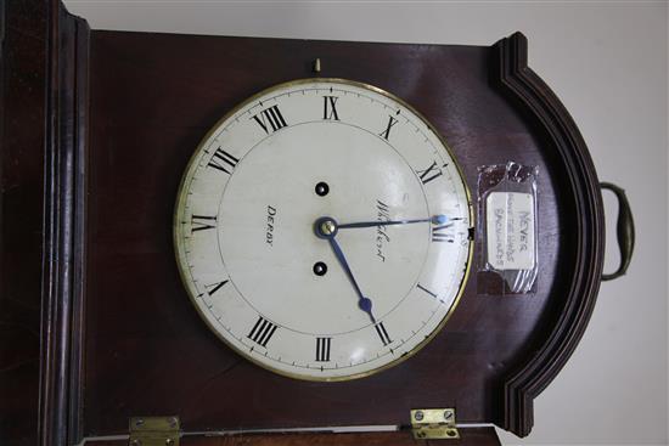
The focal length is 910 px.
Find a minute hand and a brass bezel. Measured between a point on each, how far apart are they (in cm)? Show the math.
Minute hand: at (389, 223), depth: about 62.4 cm
Brass bezel: at (183, 195), depth: about 60.9 cm
Difference across the image: about 14.1 cm
Depth difference = 62.4 - 60.9 = 1.5 cm
Total distance = sqrt(difference across the image^2 + depth difference^2) = sqrt(14.1^2 + 1.5^2) = 14.2 cm
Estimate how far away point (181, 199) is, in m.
0.609
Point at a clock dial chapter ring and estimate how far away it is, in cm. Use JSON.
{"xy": [284, 247], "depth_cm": 61.7}
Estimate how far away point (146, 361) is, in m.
0.618
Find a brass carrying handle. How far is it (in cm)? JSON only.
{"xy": [622, 231], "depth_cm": 69.4}
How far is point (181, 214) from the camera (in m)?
0.609
